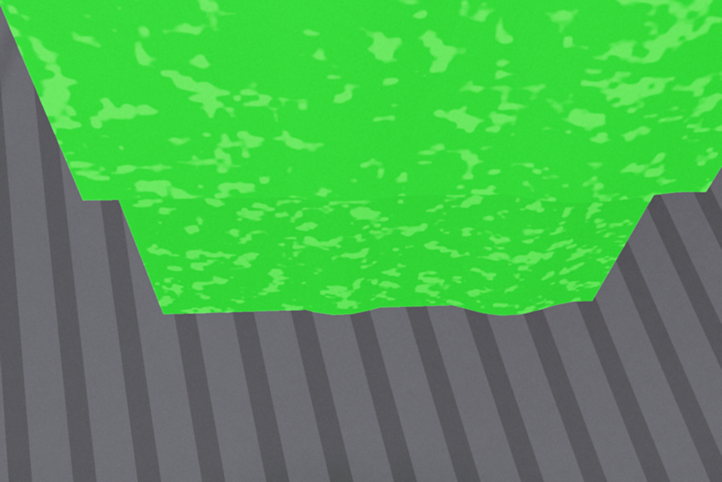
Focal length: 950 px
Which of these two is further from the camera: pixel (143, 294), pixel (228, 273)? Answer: pixel (143, 294)
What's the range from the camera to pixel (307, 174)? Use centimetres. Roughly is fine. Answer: 24
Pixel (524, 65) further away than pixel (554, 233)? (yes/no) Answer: no
